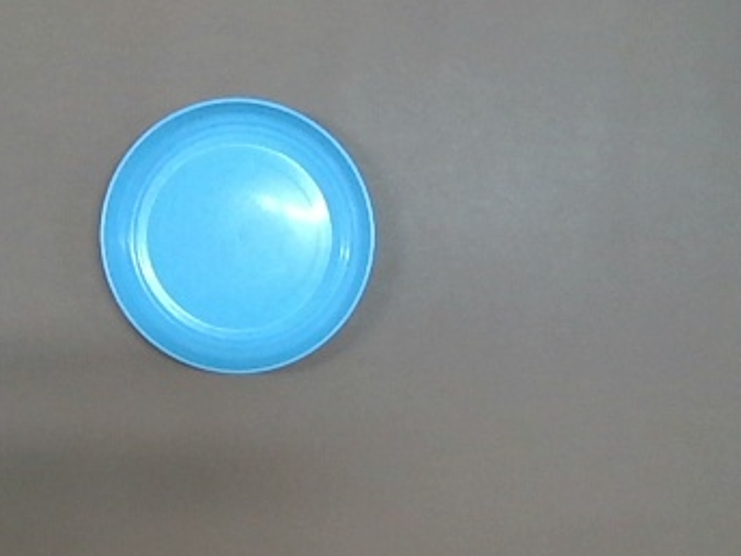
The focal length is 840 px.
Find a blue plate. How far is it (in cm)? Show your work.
Pixel: (238, 218)
Opposite edges: (238, 98), (238, 371)
Apparent size = 371 − 98 = 273 px
Physical size ≈ 19.7 cm
Distance from the camera = focal length × physical size ÷ apparent size = 840 × 19.7 ÷ 273 = 60.6 cm
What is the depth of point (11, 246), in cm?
62.7
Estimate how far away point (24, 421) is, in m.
0.640
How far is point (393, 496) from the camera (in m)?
0.642
